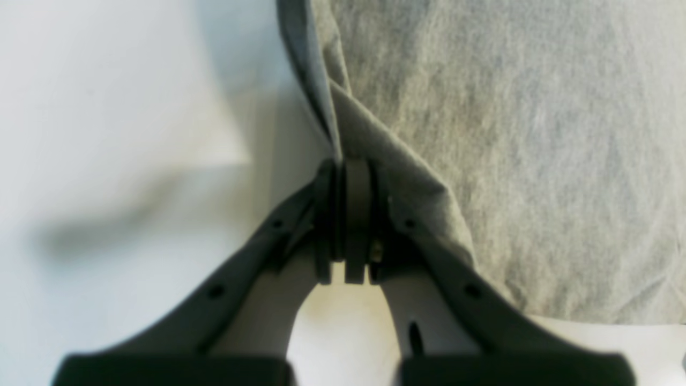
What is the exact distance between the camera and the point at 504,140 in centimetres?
14.6

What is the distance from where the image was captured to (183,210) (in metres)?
0.10

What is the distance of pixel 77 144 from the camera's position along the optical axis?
9.6 centimetres

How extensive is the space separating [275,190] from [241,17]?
0.07 metres

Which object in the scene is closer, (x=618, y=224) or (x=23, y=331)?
(x=23, y=331)

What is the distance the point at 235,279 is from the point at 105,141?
0.250 feet

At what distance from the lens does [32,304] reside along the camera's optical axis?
0.09 meters

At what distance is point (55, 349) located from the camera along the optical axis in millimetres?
96

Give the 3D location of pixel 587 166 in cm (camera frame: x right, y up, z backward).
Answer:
(13.7, 1.7, -16.5)

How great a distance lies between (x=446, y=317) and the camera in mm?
60

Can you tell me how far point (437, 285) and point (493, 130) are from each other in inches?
4.27

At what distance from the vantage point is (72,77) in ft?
0.31

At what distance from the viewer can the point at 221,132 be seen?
4.25 inches

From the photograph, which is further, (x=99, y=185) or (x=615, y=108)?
(x=615, y=108)

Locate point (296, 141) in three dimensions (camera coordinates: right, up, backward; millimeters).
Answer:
(-21, 21, -114)

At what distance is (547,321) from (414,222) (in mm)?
139

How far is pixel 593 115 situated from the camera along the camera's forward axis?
0.17 metres

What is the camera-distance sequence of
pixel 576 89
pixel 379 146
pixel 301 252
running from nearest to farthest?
1. pixel 301 252
2. pixel 379 146
3. pixel 576 89

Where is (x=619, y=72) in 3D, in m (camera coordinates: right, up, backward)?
(0.164, 0.075, -0.173)

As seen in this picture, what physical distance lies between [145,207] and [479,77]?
15.3 cm

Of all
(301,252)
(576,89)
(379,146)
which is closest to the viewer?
(301,252)

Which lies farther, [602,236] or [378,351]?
[602,236]
